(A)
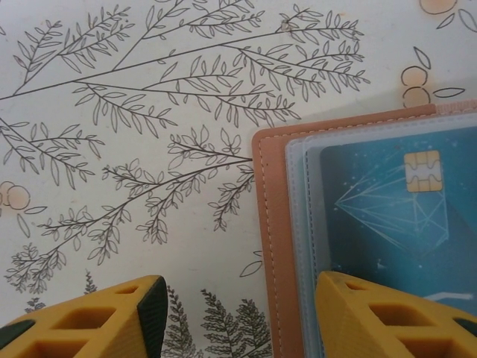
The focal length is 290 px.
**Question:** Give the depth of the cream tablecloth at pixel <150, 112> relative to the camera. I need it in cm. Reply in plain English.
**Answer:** It's roughly 10.9 cm from the lens.

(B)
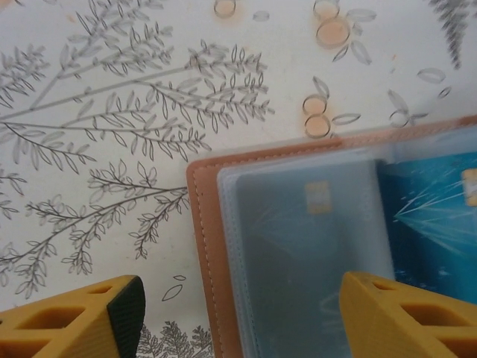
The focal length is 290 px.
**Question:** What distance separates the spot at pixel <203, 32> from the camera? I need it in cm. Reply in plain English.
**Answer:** It's about 11.3 cm away.

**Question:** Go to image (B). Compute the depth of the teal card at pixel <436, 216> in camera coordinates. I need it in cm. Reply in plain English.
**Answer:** Roughly 9.5 cm.

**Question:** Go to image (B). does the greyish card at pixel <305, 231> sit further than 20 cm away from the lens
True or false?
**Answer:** false

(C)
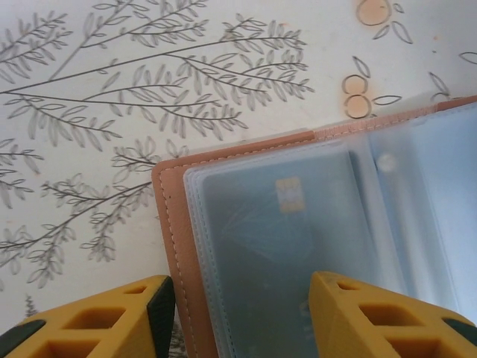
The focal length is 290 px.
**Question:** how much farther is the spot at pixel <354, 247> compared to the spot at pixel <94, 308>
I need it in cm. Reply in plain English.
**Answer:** Approximately 3.3 cm.

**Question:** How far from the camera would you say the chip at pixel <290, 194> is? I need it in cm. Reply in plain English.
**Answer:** Depth: 10.2 cm.

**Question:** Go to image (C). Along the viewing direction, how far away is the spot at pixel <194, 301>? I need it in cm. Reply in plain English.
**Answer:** I'd estimate 10.2 cm.

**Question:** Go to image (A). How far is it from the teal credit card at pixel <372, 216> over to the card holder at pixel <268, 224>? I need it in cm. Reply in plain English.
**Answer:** Approximately 3.4 cm.

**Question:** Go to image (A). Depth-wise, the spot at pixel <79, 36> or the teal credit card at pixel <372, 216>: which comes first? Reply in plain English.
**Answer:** Should be the teal credit card at pixel <372, 216>.

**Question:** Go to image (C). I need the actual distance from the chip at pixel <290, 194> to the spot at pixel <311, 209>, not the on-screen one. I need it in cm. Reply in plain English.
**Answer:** 0.9 cm or so.

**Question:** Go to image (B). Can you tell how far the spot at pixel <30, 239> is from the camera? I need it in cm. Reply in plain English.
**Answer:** The spot at pixel <30, 239> sits about 11.2 cm away.

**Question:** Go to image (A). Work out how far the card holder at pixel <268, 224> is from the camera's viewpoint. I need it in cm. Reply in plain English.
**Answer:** The depth is 10.4 cm.

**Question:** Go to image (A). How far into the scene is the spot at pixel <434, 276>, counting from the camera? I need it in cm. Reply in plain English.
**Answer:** The spot at pixel <434, 276> sits about 8.8 cm away.

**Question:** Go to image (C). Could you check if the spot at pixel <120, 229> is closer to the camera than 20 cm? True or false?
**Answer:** true

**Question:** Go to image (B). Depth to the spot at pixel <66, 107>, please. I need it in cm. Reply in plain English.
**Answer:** It's roughly 11.3 cm from the lens.

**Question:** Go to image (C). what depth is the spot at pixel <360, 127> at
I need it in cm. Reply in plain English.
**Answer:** The depth is 10.6 cm.

